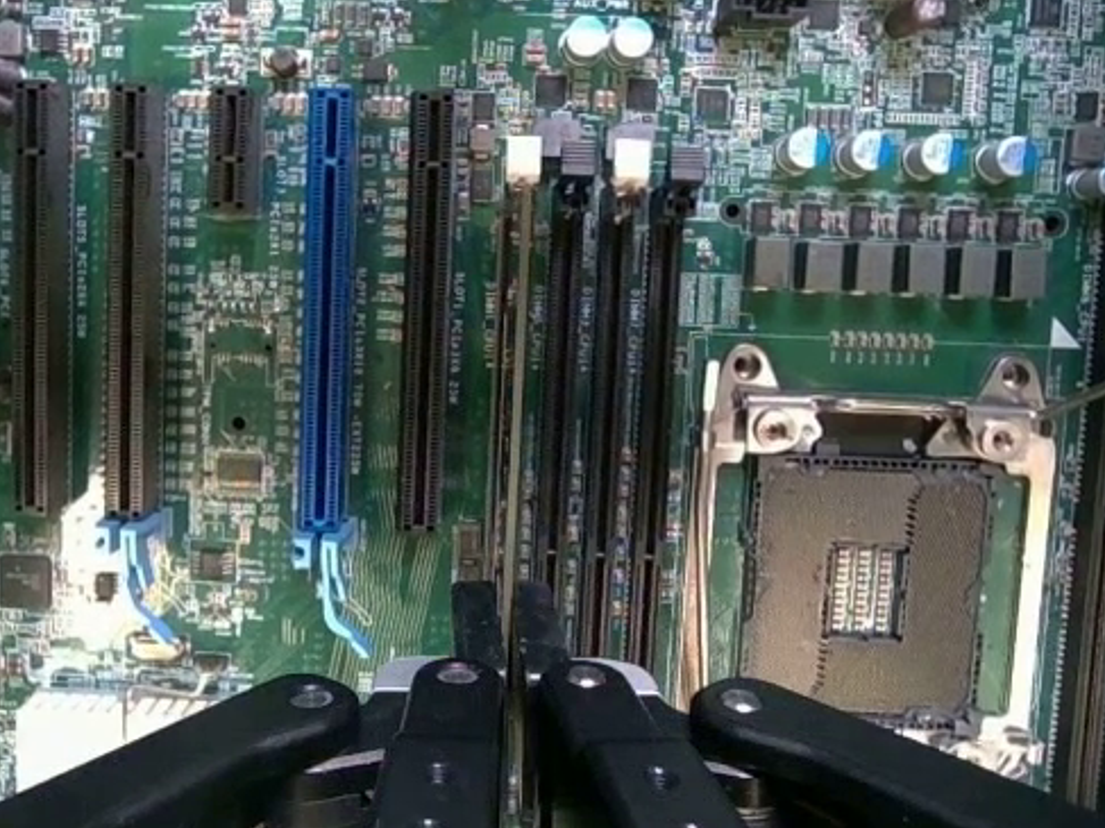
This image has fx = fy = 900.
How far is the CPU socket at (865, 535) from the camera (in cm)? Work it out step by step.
Physical size ≈ 7.6 cm
Edge pixels: (693, 520), (1050, 553)
Size in pixels = √((1050 - 693)² + (553 - 520)²) = 359 px
Distance from the camera = focal length × physical size / size in pixels = 900 × 7.6 / 359 = 19.1 cm
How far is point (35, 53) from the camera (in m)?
0.186
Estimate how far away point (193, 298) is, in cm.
18.9
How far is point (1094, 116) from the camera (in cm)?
18.0
